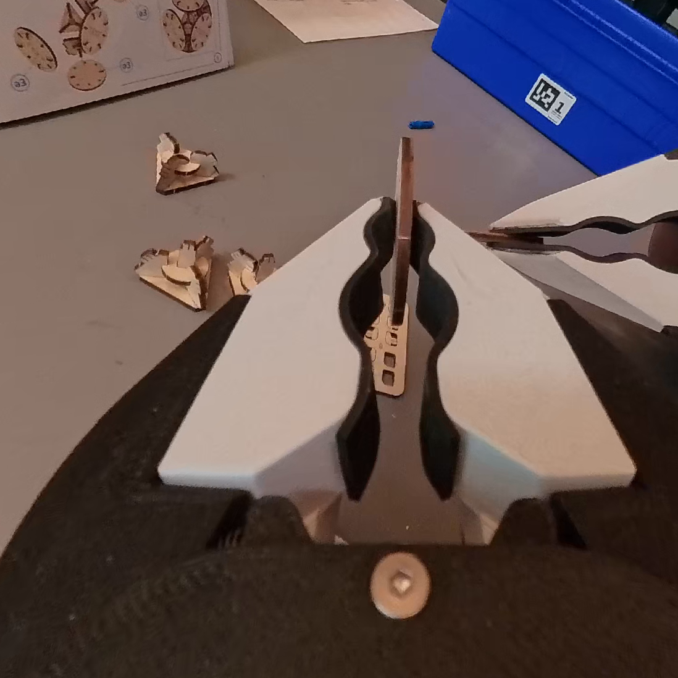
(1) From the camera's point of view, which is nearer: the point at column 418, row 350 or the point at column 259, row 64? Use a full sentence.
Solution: Of the point at column 418, row 350 and the point at column 259, row 64, the camera is closer to the point at column 418, row 350.
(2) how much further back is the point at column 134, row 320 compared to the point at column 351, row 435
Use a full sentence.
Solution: The difference in camera distance, the point at column 134, row 320 minus the point at column 351, row 435, is 129 mm.
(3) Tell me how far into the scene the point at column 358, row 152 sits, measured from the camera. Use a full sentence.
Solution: The distance from the camera to the point at column 358, row 152 is 312 mm.
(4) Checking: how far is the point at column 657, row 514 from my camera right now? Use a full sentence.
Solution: From the lens, the point at column 657, row 514 is about 60 mm away.
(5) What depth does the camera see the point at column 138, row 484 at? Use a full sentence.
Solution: The estimated depth of the point at column 138, row 484 from the camera is 72 mm.
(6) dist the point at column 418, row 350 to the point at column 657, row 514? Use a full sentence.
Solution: Taking depth into account, the point at column 418, row 350 and the point at column 657, row 514 are 177 mm apart.
